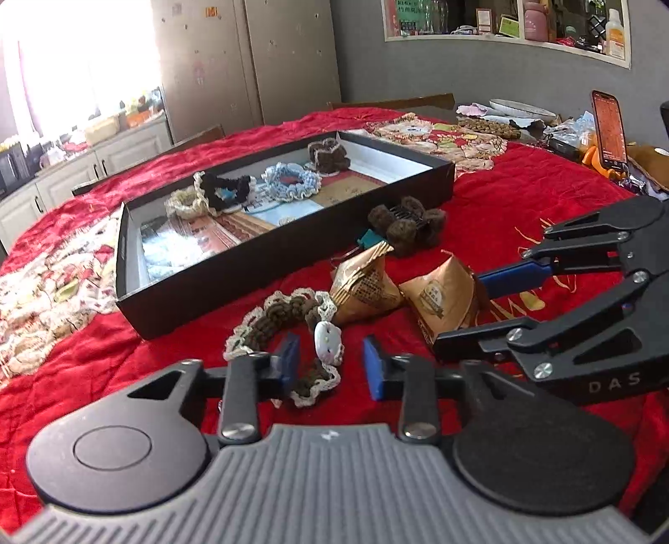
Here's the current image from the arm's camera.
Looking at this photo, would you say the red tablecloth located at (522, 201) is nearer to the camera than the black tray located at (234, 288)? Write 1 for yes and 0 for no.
0
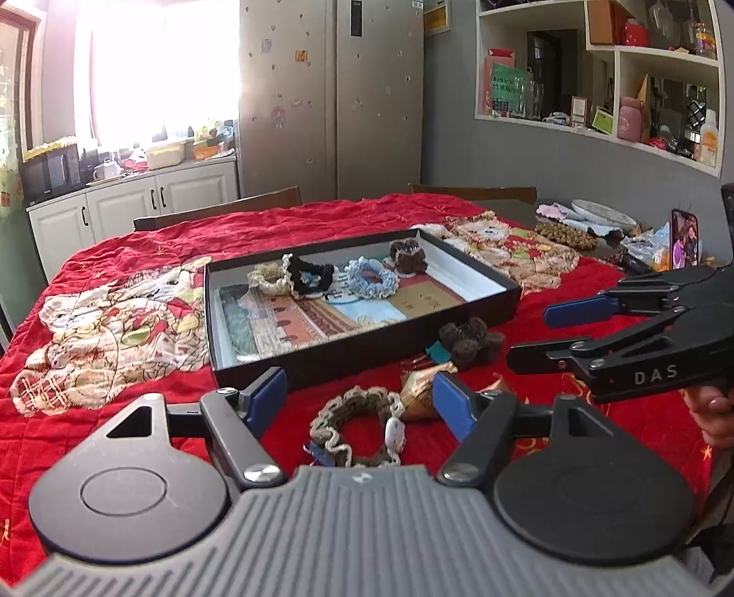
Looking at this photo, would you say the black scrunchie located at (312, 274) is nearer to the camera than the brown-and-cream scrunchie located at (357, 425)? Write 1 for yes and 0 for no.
0
